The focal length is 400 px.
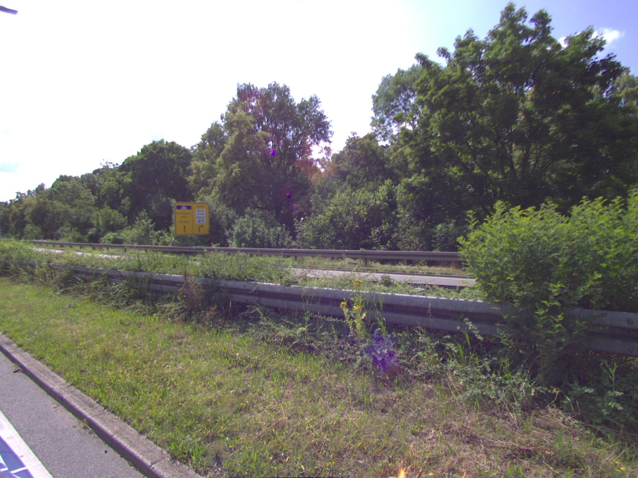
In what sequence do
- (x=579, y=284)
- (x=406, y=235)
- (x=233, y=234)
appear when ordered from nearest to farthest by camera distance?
1. (x=579, y=284)
2. (x=406, y=235)
3. (x=233, y=234)

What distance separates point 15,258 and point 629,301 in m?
15.3

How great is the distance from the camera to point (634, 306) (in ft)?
9.73

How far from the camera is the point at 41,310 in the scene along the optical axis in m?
7.34

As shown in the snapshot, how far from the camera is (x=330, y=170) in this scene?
54701 mm

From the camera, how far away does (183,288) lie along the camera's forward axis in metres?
6.20

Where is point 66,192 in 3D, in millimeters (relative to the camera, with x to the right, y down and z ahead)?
(-46411, -8318, 71194)

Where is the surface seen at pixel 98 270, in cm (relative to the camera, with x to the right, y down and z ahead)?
(-448, 61, 788)

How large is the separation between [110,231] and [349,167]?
31.0 meters

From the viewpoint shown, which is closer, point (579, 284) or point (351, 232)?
point (579, 284)

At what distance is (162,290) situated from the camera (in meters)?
6.71

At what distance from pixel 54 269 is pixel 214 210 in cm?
2049

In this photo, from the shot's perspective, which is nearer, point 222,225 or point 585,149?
point 585,149

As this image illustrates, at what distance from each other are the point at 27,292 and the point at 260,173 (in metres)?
28.8

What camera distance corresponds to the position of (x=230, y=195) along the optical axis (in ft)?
111

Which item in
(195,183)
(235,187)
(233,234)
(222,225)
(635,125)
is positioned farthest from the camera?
(195,183)

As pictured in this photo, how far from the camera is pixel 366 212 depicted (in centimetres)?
2189

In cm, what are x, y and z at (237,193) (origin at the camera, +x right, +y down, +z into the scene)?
(-704, -386, 3416)

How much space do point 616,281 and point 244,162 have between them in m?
32.3

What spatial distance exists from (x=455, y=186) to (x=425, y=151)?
270cm

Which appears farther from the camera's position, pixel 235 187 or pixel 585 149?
pixel 235 187

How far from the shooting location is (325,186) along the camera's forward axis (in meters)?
49.4

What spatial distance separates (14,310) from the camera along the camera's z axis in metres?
7.33
